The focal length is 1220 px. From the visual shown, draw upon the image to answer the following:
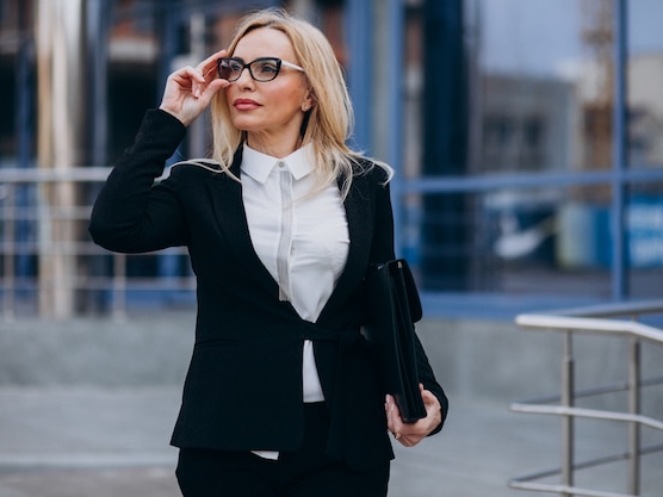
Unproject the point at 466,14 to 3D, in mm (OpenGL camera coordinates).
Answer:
(1128, 1948, -10206)

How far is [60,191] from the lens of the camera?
9.71 metres

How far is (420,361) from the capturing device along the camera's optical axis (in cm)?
280

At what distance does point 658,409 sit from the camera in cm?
750

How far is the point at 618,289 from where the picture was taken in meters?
7.99

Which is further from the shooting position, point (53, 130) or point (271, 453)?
point (53, 130)

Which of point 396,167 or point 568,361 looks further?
point 396,167

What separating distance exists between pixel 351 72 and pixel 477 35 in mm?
1192

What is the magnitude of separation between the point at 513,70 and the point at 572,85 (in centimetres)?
53

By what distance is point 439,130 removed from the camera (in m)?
10.1

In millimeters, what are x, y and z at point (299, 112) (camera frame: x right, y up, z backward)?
(-73, 314, -2830)

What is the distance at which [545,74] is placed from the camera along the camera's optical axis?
1052cm

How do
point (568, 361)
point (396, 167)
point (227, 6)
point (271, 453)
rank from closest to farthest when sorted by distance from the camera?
point (271, 453), point (568, 361), point (396, 167), point (227, 6)

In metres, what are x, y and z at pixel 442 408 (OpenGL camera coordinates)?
(0.25, -0.36, -2.74)

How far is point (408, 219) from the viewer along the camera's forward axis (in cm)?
1000

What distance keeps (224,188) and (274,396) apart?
470 mm

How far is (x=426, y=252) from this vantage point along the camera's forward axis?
10182 mm

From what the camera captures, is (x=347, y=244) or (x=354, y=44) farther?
(x=354, y=44)

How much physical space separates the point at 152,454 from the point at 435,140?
425cm

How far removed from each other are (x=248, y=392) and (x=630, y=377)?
2.59m

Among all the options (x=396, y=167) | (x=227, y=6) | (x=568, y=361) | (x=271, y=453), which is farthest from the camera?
(x=227, y=6)

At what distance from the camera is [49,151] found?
988 cm

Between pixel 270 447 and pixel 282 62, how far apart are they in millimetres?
845
